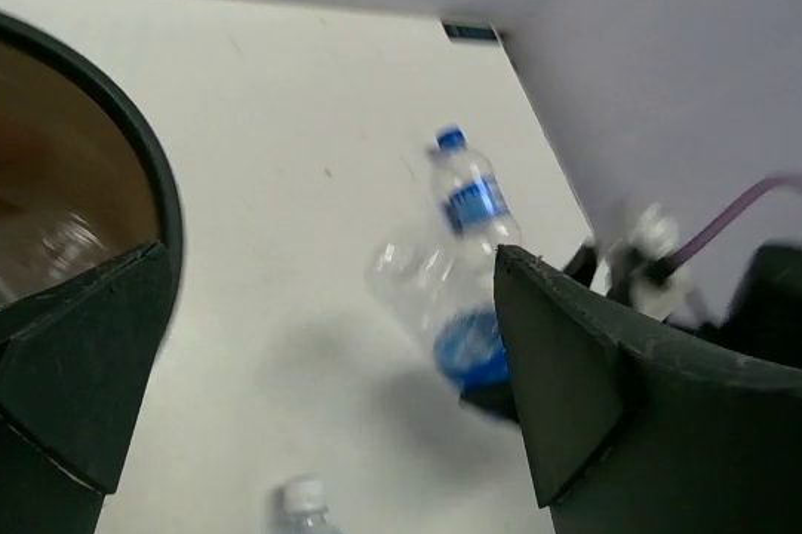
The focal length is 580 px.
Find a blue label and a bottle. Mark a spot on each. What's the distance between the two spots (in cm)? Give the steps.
Blue label: pixel (478, 202), depth ≈ 62.9 cm
Bottle: pixel (304, 494), depth ≈ 42.6 cm
Offset across the image ≈ 27.2 cm
Depth offset = 62.9 - 42.6 = 20.3 cm
Distance = √(offset across the image² + depth offset²) = √(27.2² + 20.3²) = 33.9 cm
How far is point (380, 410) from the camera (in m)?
0.518
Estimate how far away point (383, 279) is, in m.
0.581
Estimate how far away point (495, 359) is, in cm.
40.5
